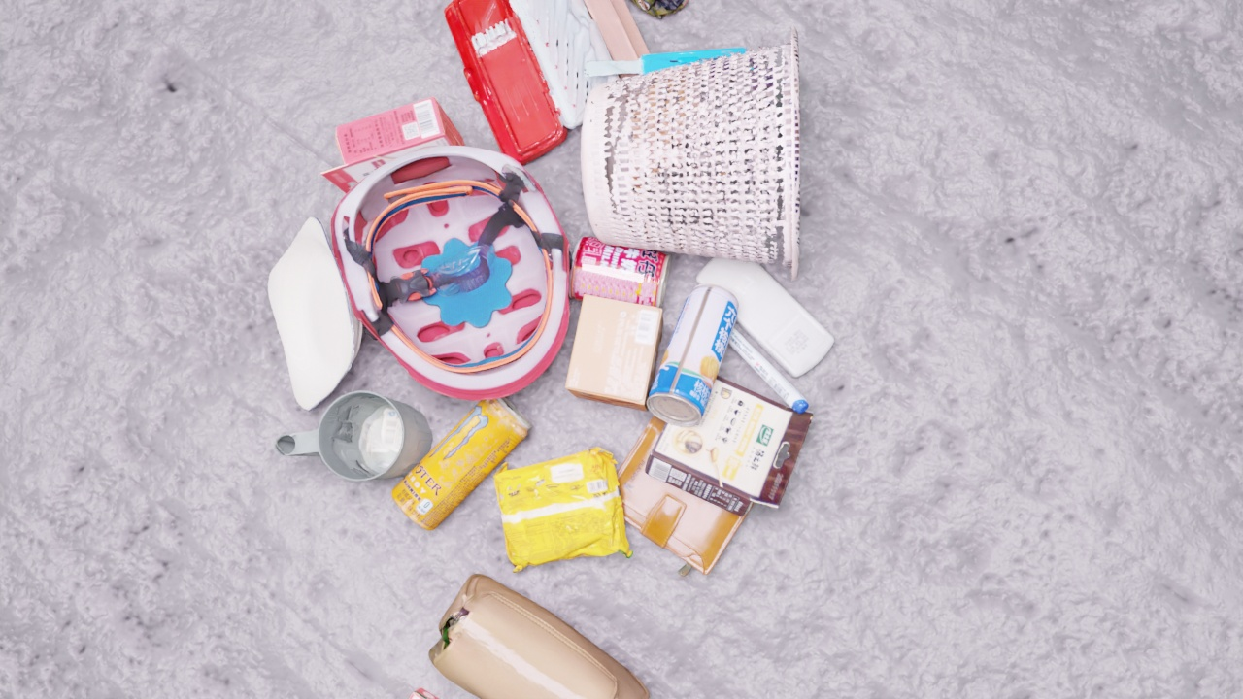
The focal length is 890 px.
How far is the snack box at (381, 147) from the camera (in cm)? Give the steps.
Endpoints: (322, 173), (451, 120)
Real span ≈ 14.2 cm
Span in the image = sqrt((451 - 322)^2 + (173 - 120)^2) = 139 px
Distance from the camera = focal length * real span / span in the image = 890 * 14.2 / 139 = 90.9 cm
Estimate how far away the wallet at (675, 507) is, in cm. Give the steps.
Endpoints: (625, 458), (735, 533)
Real span ≈ 13.1 cm
Span in the image = sqrt((735 - 625)^2 + (533 - 458)^2) = 133 px
Distance from the camera = focal length * real span / span in the image = 890 * 13.1 / 133 = 87.7 cm
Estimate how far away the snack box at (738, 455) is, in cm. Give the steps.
Endpoints: (663, 426), (790, 476)
Real span ≈ 13.0 cm
Span in the image = sqrt((790 - 663)^2 + (476 - 426)^2) = 136 px
Distance from the camera = focal length * real span / span in the image = 890 * 13.0 / 136 = 85.1 cm
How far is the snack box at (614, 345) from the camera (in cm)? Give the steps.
Endpoints: (626, 301), (606, 403)
Real span ≈ 10.1 cm
Span in the image = sqrt((626 - 606)^2 + (403 - 301)^2) = 104 px
Distance from the camera = focal length * real span / span in the image = 890 * 10.1 / 104 = 86.4 cm
